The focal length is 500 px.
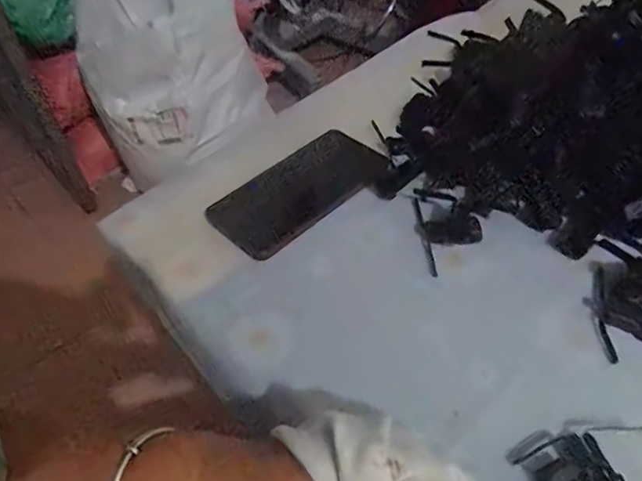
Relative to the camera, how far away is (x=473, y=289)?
0.397 m

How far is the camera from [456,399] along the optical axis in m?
0.339

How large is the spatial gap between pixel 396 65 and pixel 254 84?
0.548 metres

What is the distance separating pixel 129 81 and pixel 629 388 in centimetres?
93.6

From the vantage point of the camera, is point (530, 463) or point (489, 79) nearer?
point (530, 463)

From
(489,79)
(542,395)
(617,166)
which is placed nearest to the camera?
(542,395)

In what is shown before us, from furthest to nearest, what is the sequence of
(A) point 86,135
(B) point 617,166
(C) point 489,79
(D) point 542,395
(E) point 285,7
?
(E) point 285,7 > (A) point 86,135 > (C) point 489,79 > (B) point 617,166 > (D) point 542,395

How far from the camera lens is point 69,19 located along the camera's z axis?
0.972 metres

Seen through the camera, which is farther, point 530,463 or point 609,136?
point 609,136

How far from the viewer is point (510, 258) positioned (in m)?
0.413

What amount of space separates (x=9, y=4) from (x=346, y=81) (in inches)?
26.58

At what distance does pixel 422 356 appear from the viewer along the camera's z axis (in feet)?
1.193

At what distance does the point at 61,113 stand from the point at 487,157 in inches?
36.03

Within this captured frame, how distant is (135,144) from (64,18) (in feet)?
0.875

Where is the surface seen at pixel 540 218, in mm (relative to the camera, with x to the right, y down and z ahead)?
(185, -18, 428)

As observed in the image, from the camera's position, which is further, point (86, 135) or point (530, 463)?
point (86, 135)

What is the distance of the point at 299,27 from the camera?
1.445 metres

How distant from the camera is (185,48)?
93.0cm

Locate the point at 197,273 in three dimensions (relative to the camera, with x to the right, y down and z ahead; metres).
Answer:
(-0.096, 0.026, 0.392)

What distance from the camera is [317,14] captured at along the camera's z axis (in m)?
1.461

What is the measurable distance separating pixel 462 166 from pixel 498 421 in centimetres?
22.5

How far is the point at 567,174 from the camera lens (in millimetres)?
429

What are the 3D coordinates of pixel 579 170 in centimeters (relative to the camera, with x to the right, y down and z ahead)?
(21.6, -5.9, 42.5)
